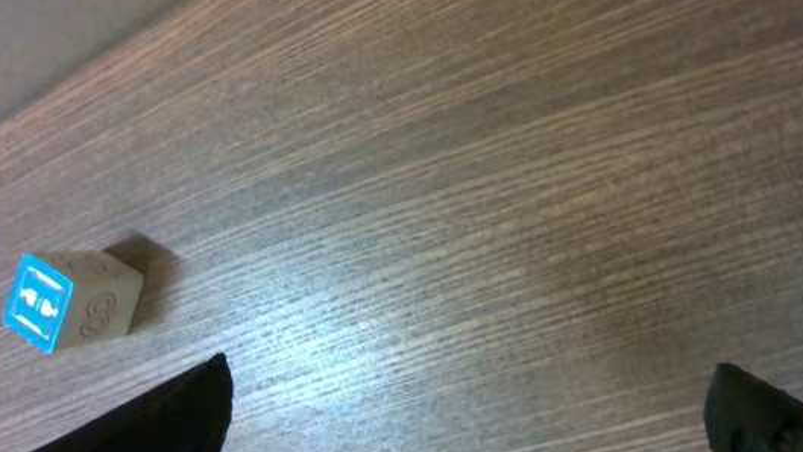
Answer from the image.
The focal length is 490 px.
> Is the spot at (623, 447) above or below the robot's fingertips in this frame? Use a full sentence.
The spot at (623, 447) appears below the robot's fingertips in the frame.
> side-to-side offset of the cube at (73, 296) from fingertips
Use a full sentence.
The left/right displacement of the cube at (73, 296) relative to the tool tip is 14.4 cm left.
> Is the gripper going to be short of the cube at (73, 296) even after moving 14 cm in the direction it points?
No.
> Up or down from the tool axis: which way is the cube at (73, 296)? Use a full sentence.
For pointing at the cube at (73, 296), the required vertical shift in the gripper's own frame is down.
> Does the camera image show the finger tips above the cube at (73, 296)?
No.
